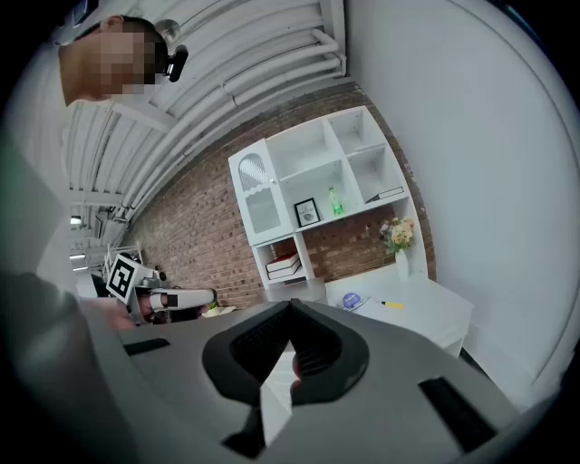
What's the camera depth reading for the surface at (355, 207)?
Its depth is about 77cm.

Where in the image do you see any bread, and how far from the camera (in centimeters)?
I can't see the bread here.

